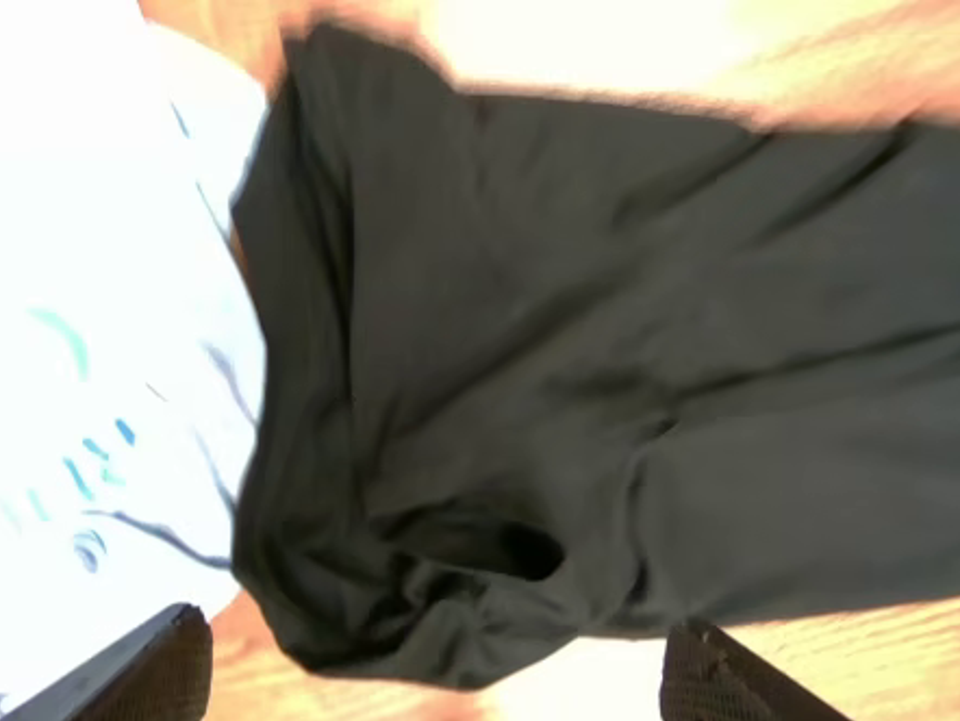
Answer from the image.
> remaining gripper advance to the dark cloth at pixel x=702, y=365?
247 mm more.
> Q: lateral offset of the dark cloth at pixel x=702, y=365 from the end effector's fingertips.
Something like 128 mm to the right.
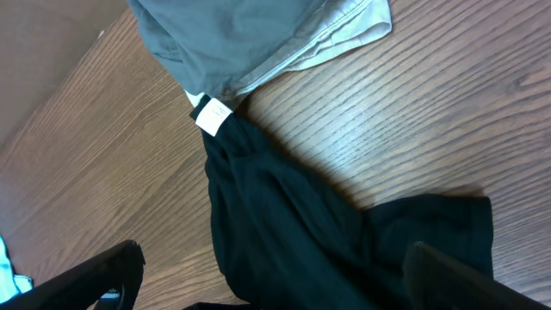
> remaining gripper advance to the cloth at pixel x=311, y=253?
158 mm more.
> Q: lateral offset of the cloth at pixel x=311, y=253 from the end effector's fingertips.
Something like 40 mm to the right.
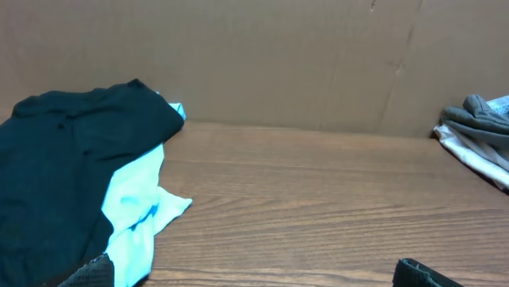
> remaining gripper advance to the dark cloth at pixel x=41, y=163?
244 mm more.
> Q: lateral offset of the dark cloth at pixel x=41, y=163 from the end effector's fingertips.
Something like 257 mm to the left.
